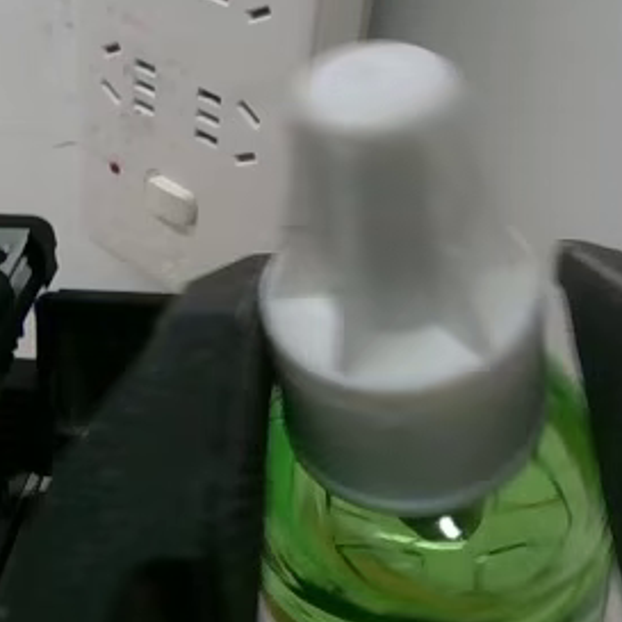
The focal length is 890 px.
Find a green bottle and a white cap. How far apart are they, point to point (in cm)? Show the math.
Green bottle: at (477, 434), depth ~ 8.1 cm
White cap: at (402, 292), depth ~ 7.8 cm
Difference in the image plane ~ 1.5 cm
Depth difference = 8.1 - 7.8 = 0.3 cm
Straight-line distance = sqrt(difference in the image plane**2 + depth difference**2) = sqrt(1.5**2 + 0.3**2) = 1.5 cm
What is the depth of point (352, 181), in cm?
7.3
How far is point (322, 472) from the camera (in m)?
0.09
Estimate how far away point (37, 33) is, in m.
0.32
